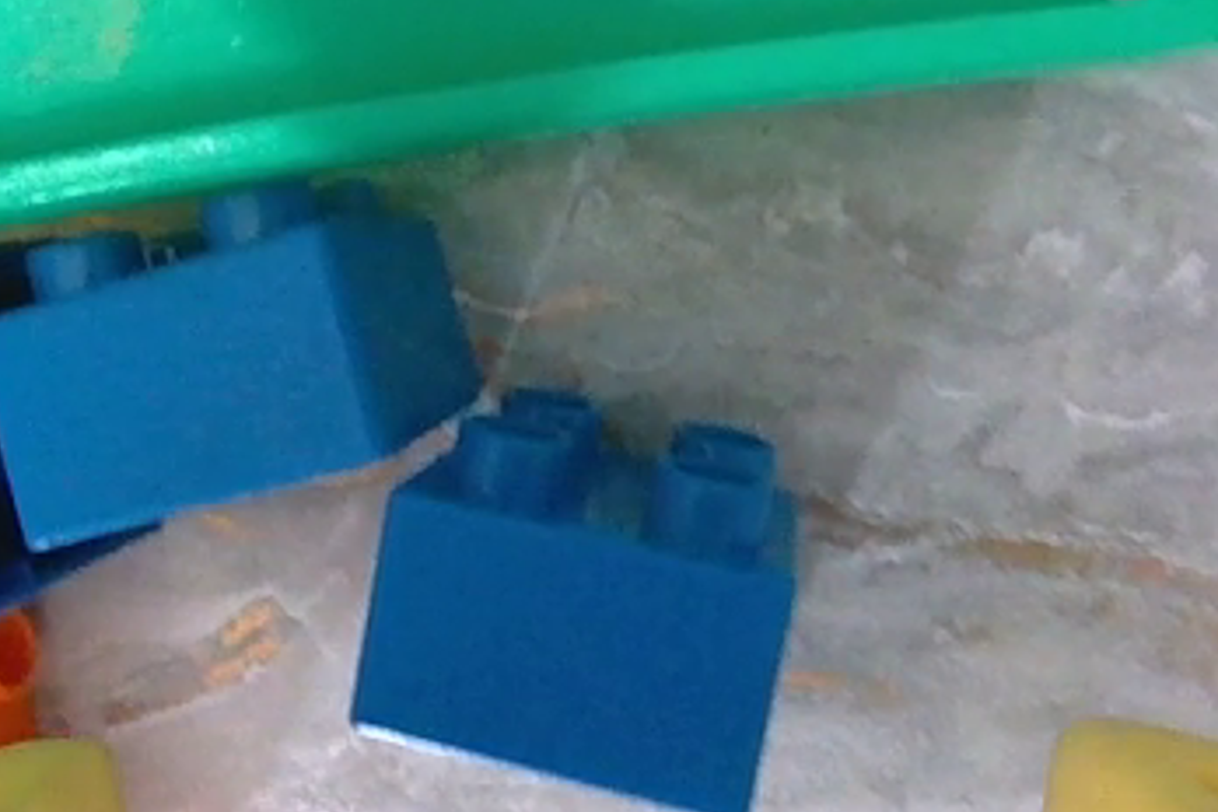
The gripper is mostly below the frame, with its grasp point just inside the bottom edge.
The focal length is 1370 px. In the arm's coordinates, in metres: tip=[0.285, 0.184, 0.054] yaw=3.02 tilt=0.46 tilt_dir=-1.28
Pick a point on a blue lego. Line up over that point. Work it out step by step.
Blue lego: at (579, 621)
Going straight down, the gripper lands at: (609, 752)
Offset right in the image ≈ -0.002 m
Offset up in the image ≈ 0.010 m
Image right, in the arm's axes = (cos(yaw), sin(yaw)) = (cos(3.02), sin(3.02)) = (-0.993, 0.121)
Image up, in the arm's axes = (-sin(yaw), cos(yaw)) = (-0.121, -0.993)
Move = offset right · image right + offset up · image up = -0.002 · (-0.993, 0.121) + 0.010 · (-0.121, -0.993) = (0.001, -0.010) m
Target = tip + move = (0.285, 0.184) + (0.001, -0.010) = (0.286, 0.174) m
Distance to move = √(0.001² + (-0.010)²) = 0.010 m
Lined up before moving (within 0.02 m)? 0.010 < 0.02, so yes
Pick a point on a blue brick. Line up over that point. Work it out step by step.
Blue brick: at (274, 358)
Going straight down, the gripper lands at: (609, 752)
Offset right in the image ≈ -0.025 m
Offset up in the image ≈ 0.030 m
Image right, in the arm's axes = (cos(yaw), sin(yaw)) = (cos(3.02), sin(3.02)) = (-0.993, 0.121)
Image up, in the arm's axes = (-sin(yaw), cos(yaw)) = (-0.121, -0.993)
Move = offset right · image right + offset up · image up = -0.025 · (-0.993, 0.121) + 0.030 · (-0.121, -0.993) = (0.021, -0.033) m
Target = tip + move = (0.285, 0.184) + (0.021, -0.033) = (0.306, 0.151) m
Distance to move = √(0.021² + (-0.033)²) = 0.039 m
Lined up before moving (within 0.02 m)? 0.039 ≥ 0.02, so no
